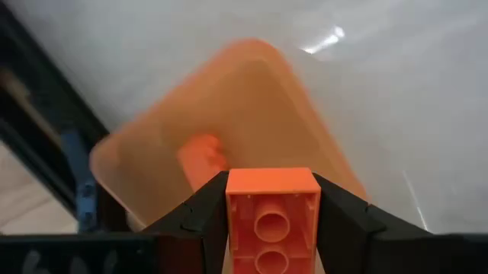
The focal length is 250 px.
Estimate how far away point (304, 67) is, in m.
0.175
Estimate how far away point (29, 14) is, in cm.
17.6
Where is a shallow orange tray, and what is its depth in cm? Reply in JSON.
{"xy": [239, 102], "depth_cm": 19.0}
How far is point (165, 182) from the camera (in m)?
0.194
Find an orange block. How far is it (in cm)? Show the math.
Pixel: (271, 194)
Edges: (229, 221), (317, 221)
Span in pixels = 317 - 229 = 88 px
Physical span: about 2.9 cm
Distance from the camera = focal length * physical span / span in pixels = 250 * 2.9 / 88 = 8.2 cm
